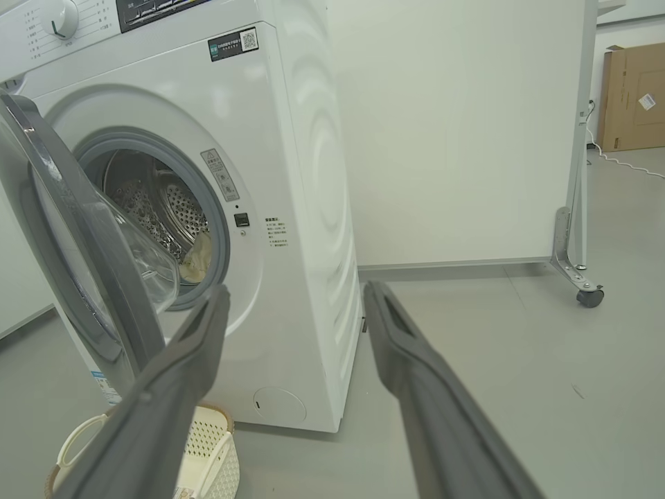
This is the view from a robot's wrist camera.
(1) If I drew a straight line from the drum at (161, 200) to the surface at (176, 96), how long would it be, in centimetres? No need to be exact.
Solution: Looks like 44 cm.
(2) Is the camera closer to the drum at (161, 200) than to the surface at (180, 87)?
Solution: no
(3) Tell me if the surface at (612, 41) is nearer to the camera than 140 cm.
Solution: no
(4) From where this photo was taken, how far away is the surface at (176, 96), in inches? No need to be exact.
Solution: Approximately 18 in.
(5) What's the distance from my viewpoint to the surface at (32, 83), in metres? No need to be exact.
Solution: 0.48 m or so.
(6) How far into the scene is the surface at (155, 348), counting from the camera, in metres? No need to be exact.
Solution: Looks like 0.34 m.
